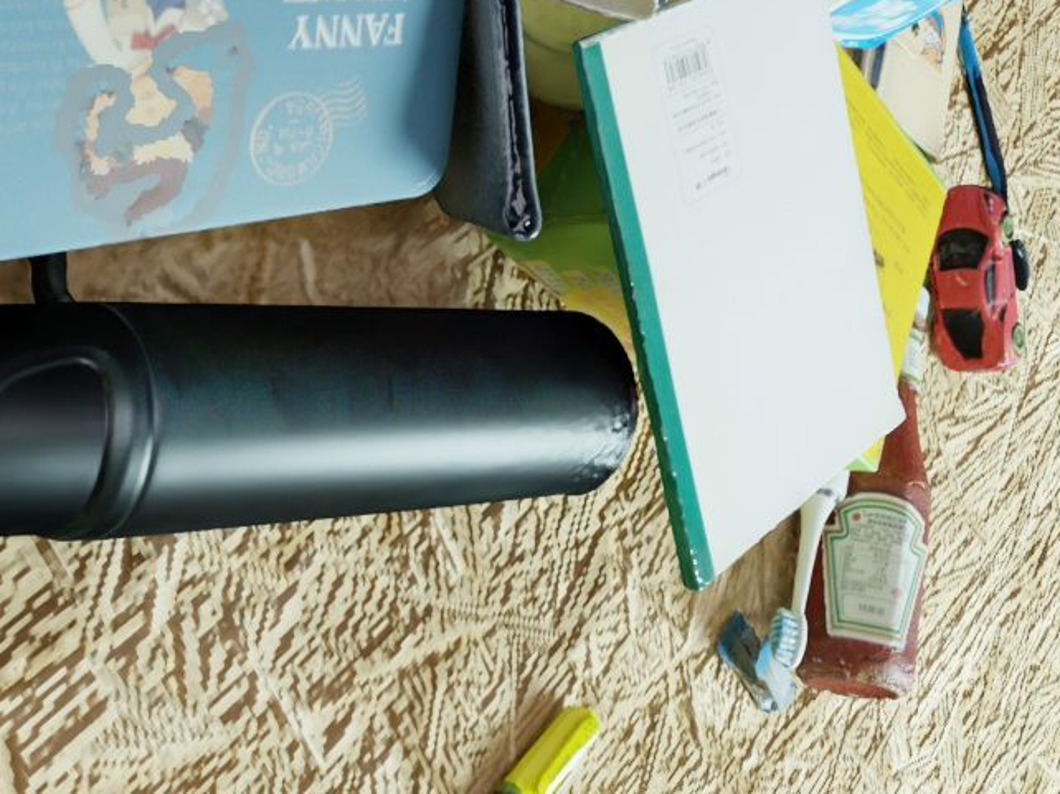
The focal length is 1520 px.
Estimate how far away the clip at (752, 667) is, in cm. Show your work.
Edges: (777, 610), (776, 712)
Physical size across the line of sight: about 4.6 cm
Size in pixels = sqrt((777 - 776)^2 + (712 - 610)^2) = 102 px
Depth = focal length * physical size / size in pixels = 1520 * 4.6 / 102 = 68.5 cm
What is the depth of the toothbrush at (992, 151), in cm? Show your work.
Edges: (959, 25), (1025, 290)
Physical size across the line of sight: about 16.7 cm
Size in pixels = sqrt((1025 - 959)^2 + (290 - 25)^2) = 273 px
Depth = focal length * physical size / size in pixels = 1520 * 16.7 / 273 = 93.0 cm
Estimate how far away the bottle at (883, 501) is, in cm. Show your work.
Edges: (921, 292), (880, 699)
Physical size across the line of sight: about 20.1 cm
Size in pixels = sqrt((921 - 880)^2 + (699 - 292)^2) = 409 px
Depth = focal length * physical size / size in pixels = 1520 * 20.1 / 409 = 74.7 cm
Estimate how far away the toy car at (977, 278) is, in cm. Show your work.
Edges: (987, 187), (966, 372)
Physical size across the line of sight: about 10.4 cm
Size in pixels = sqrt((987 - 966)^2 + (372 - 187)^2) = 186 px
Depth = focal length * physical size / size in pixels = 1520 * 10.4 / 186 = 85.0 cm
